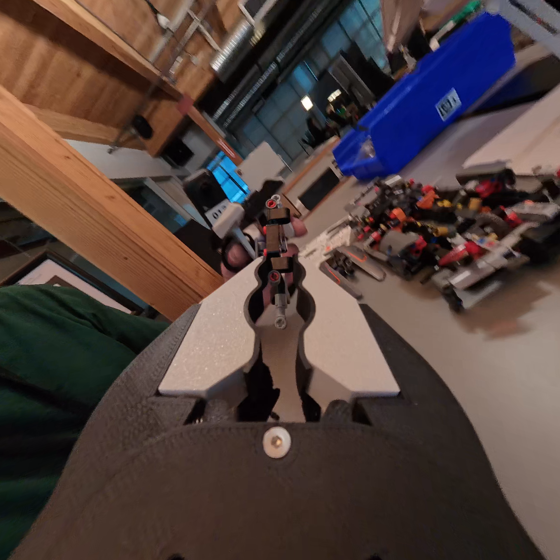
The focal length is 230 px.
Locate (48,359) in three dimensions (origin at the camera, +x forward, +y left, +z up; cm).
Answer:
(29.8, 29.4, -10.1)

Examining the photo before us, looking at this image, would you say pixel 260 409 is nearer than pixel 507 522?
No

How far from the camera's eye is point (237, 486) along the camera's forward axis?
0.043 m

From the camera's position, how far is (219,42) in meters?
3.894

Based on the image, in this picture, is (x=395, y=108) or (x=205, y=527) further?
(x=395, y=108)

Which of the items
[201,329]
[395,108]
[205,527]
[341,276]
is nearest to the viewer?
[205,527]

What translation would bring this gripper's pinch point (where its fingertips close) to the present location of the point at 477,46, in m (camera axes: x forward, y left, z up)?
(0.243, -0.332, 0.377)

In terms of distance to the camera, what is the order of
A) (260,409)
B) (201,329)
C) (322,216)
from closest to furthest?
(201,329)
(260,409)
(322,216)

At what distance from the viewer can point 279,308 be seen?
14.2cm

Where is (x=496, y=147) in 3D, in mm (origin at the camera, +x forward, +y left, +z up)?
(283, -260, 160)

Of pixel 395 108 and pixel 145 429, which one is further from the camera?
pixel 395 108

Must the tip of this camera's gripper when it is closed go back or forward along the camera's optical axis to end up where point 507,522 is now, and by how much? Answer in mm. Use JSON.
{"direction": "back", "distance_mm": 110}

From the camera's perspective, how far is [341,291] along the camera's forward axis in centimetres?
10.1

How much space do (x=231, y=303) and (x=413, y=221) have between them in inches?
8.92

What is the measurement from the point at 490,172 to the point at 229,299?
232mm

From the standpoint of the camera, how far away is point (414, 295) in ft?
0.728

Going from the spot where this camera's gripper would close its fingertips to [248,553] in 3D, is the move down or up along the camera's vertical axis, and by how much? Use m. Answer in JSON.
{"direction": "down", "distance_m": 0.057}

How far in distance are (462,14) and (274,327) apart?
2.929 m

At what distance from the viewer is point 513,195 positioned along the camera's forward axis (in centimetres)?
18.4

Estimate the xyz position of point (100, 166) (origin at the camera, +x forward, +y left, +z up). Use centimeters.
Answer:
(330.3, 252.8, 160.1)

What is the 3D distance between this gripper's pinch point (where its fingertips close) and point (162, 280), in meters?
0.695

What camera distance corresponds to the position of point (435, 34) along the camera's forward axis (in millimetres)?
2063

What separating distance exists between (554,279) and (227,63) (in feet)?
18.114

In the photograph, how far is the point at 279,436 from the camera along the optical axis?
5.2 cm

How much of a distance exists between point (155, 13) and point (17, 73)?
175.9 centimetres

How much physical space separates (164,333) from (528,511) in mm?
165

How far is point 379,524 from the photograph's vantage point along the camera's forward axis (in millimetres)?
39
